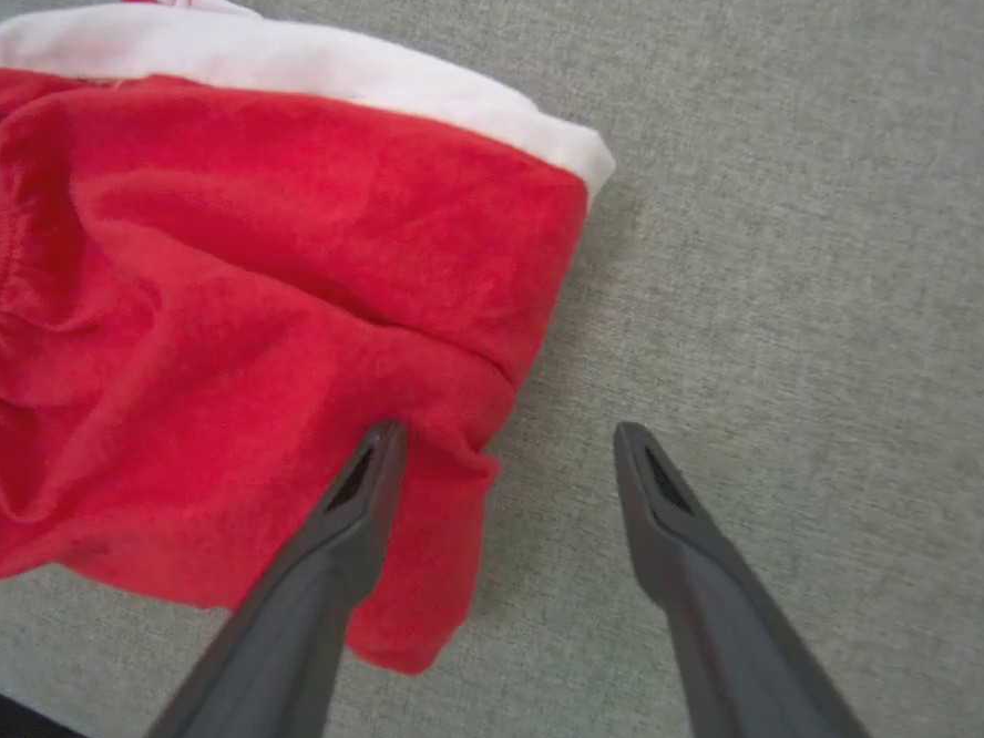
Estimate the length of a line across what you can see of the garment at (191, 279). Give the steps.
Physical size ~ 14.7 cm
Edge pixels: (93, 579), (277, 21)
Apparent size = sqrt((277 - 93)**2 + (579 - 21)**2) = 588 px
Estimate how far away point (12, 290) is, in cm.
13.2
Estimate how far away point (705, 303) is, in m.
0.148
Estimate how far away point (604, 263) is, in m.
0.149
